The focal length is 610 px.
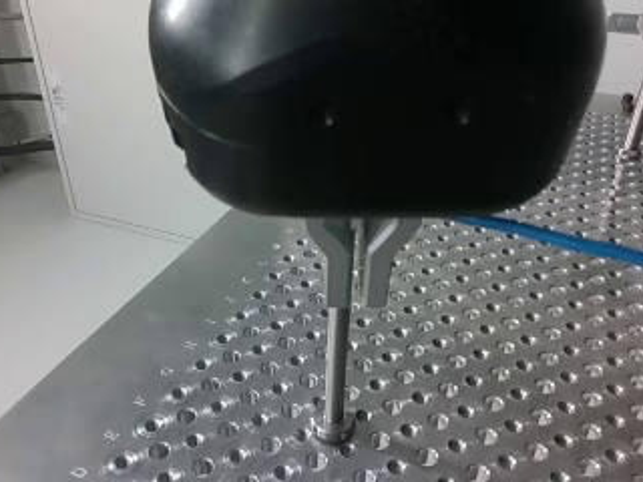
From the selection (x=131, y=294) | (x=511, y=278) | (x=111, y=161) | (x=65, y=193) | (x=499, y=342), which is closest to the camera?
(x=499, y=342)

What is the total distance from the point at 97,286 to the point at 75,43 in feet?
1.883

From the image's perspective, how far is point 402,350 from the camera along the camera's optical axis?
0.993 feet

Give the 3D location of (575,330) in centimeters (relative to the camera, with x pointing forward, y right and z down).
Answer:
(32.2, 13.2, 4.7)

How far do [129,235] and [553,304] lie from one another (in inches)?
58.66

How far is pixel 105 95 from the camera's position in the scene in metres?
1.476

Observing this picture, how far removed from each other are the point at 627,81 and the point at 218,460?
0.988 m

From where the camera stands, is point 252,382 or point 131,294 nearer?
point 252,382

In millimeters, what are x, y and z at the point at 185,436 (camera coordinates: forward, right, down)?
(252, -56, 82)

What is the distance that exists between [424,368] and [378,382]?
0.083ft

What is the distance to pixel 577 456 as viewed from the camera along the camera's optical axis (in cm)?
25.1

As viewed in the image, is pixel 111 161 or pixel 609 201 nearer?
pixel 609 201

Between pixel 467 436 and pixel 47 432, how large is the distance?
0.576 feet

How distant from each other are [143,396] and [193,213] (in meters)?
1.341

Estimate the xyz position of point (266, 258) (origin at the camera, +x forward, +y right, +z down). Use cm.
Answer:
(36.8, -3.3, 1.0)

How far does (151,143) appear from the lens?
1.505 meters

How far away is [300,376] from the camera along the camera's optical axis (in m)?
0.285

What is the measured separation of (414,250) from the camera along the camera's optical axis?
14.92 inches

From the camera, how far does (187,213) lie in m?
1.587

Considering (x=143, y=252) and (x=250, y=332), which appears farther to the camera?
(x=143, y=252)

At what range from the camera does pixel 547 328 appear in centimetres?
32.0

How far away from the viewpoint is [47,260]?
1565mm

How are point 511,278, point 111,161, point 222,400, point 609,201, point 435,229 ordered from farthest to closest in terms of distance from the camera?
point 111,161
point 609,201
point 435,229
point 511,278
point 222,400
